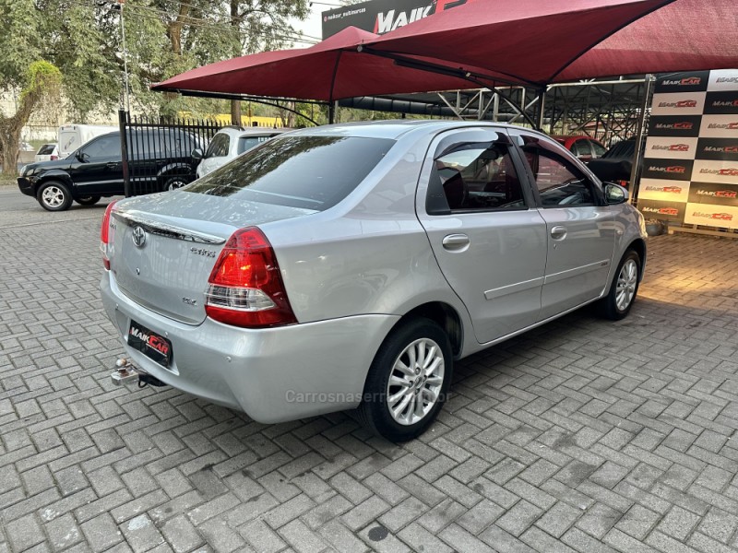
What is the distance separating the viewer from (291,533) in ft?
7.20

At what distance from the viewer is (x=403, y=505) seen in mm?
2371

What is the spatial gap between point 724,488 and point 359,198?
2.19 m

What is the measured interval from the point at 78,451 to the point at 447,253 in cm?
215

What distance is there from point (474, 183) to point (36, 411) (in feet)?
9.43

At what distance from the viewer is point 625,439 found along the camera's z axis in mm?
2902

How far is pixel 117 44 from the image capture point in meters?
19.1

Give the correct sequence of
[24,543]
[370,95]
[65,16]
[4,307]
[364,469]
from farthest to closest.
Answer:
[65,16], [370,95], [4,307], [364,469], [24,543]

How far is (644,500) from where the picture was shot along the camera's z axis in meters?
2.42

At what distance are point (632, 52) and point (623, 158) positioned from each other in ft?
17.0

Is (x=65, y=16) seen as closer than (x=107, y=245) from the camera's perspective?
No

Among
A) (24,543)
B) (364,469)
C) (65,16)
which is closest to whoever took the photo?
(24,543)

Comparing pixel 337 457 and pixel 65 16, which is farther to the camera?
pixel 65 16

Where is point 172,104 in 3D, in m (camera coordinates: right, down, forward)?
(-7.53, -6.57, 20.41)

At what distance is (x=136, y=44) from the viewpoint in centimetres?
1848

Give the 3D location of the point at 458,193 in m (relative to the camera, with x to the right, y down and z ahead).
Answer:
(0.50, -0.47, 3.02)

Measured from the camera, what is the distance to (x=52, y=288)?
5520 mm

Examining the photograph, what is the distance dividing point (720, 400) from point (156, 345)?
3.37 m

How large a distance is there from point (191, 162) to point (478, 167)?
9.42 metres

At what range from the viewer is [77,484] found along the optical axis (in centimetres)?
247

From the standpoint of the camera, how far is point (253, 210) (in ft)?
8.21

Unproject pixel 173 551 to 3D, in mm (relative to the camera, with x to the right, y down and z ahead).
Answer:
(-765, 1080, 2094)

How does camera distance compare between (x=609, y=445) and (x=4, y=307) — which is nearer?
(x=609, y=445)
